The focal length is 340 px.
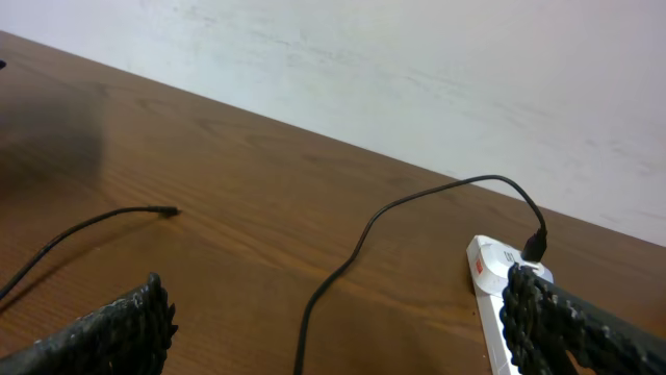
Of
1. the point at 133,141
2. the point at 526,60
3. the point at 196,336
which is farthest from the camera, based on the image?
the point at 526,60

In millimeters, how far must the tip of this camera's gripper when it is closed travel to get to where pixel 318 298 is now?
217

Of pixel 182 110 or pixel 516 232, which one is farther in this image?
pixel 182 110

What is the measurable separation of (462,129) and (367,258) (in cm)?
33.0

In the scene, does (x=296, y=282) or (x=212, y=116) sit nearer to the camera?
(x=296, y=282)

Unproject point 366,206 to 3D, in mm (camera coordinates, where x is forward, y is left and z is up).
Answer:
(446, -49, -28)

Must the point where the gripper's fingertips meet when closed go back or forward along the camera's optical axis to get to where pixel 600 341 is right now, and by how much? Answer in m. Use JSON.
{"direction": "back", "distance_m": 0.030}

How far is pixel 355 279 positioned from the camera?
13.03 inches

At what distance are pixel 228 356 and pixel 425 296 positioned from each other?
0.625 feet

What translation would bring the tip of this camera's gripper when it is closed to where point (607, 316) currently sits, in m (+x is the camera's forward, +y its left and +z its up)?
(-0.027, -0.057, 0.008)

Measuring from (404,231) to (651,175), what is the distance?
1.461 ft

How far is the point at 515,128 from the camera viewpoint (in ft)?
1.812

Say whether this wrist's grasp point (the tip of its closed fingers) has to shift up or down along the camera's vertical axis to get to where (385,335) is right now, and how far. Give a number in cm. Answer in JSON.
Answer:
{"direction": "down", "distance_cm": 9.2}

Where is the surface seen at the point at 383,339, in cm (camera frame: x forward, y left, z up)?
(28.0, -4.5, -12.7)

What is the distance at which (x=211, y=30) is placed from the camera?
0.587 m

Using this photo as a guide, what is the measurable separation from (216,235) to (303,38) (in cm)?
37.3

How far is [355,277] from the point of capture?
0.334 m

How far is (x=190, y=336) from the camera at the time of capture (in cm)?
24.6

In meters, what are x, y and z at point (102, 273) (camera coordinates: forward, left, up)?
(0.275, 0.187, -0.072)

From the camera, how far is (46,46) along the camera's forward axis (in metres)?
0.684

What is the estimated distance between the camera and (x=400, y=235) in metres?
0.407

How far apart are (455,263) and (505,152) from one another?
0.284 meters

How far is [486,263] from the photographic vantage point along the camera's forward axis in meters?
0.335

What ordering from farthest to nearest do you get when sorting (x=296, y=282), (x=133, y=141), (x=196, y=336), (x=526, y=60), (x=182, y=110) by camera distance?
(x=182, y=110), (x=526, y=60), (x=133, y=141), (x=296, y=282), (x=196, y=336)

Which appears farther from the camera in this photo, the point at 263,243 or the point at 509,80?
the point at 509,80

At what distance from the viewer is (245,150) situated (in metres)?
0.506

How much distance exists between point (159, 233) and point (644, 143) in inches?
27.06
